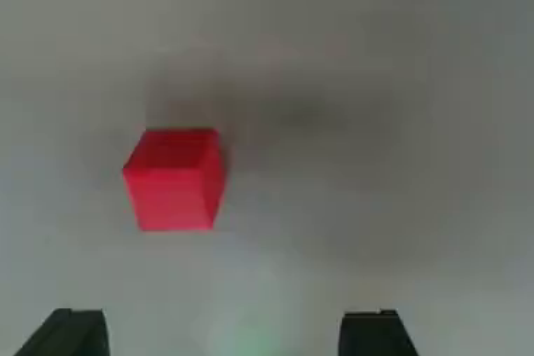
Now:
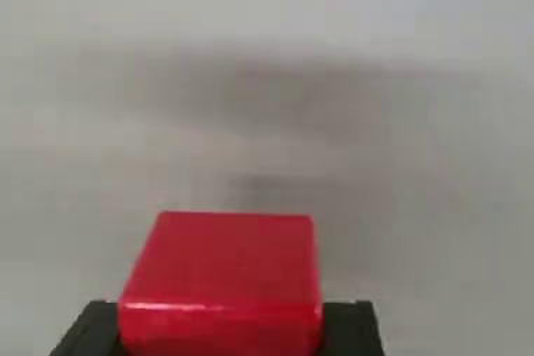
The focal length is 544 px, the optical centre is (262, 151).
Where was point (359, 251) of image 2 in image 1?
[269, 53]
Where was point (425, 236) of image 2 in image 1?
[325, 39]
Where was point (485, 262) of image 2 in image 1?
[377, 63]
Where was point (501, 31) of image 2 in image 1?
out of view
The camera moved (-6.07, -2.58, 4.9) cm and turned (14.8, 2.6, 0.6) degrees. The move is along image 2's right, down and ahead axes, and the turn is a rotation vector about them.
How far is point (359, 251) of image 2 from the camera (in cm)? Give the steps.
Match in image 1: (269, 53)
Lens distortion: small
Without the rotation = (269, 53) rotated by (-14.8, -2.6, -0.6) degrees = (244, 195)
Parallax in x = 244 - 359 = -115 px
Pixels from centre = 244 - 262 = -18 px
Depth = (focal length × move right - pixels from centre × move ahead) / parallax = (544 × (-6.07) - (-18) × 4.9) / (-115) = (-3302.08 - (-88.2)) / (-115) = -3213.88 / (-115) = 27.9 cm
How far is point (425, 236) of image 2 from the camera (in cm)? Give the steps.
Match in image 1: (325, 39)
Lens distortion: small
Without the rotation = (325, 39) rotated by (-14.8, -2.6, -0.6) degrees = (299, 181)
Parallax in x = 299 - 425 = -126 px
Pixels from centre = 299 - 262 = 37 px
Depth = (focal length × move right - pixels from centre × move ahead) / parallax = (544 × (-6.07) - 37 × 4.9) / (-126) = (-3302.08 - 181.3) / (-126) = -3483.38 / (-126) = 27.6 cm
